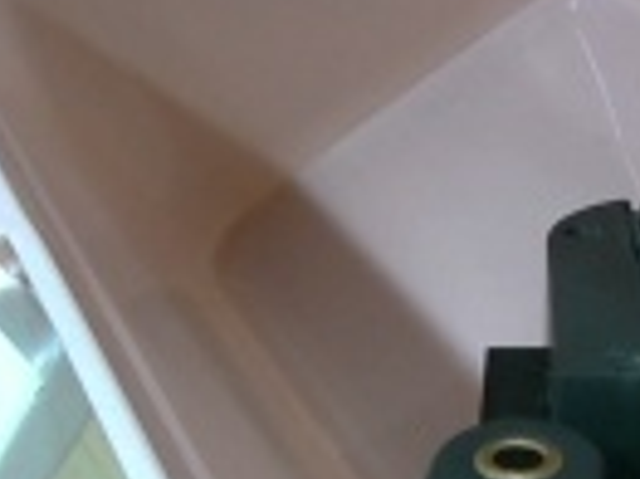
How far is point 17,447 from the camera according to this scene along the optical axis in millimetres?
144

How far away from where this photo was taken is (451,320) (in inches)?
9.99

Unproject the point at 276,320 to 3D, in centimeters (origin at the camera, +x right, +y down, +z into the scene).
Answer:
(-0.9, 2.0, 27.5)

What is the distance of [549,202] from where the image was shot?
26.3 cm

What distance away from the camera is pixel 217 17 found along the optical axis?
26.6 cm

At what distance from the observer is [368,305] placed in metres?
0.266

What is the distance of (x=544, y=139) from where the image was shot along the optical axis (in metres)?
0.276

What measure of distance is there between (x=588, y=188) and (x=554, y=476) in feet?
0.672

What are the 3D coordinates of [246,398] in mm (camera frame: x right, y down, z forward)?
(-16, 38, 261)

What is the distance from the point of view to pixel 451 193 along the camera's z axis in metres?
0.278

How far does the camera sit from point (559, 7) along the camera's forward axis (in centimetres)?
30.2

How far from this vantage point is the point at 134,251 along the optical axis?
0.915 ft

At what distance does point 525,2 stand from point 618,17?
0.029m

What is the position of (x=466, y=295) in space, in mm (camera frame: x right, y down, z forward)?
(36, 14, 257)
